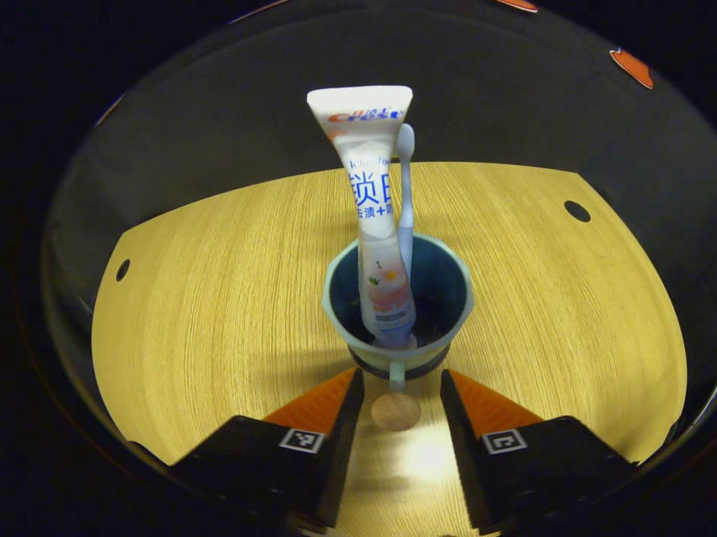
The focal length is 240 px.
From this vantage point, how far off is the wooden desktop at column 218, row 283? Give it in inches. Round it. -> 11 inches
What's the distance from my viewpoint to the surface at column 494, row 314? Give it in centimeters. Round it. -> 21 centimeters
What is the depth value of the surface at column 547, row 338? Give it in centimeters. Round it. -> 18 centimeters
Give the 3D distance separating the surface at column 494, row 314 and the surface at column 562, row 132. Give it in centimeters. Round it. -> 38 centimeters
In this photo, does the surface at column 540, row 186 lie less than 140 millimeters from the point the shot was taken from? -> no
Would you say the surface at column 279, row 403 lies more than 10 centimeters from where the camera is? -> yes
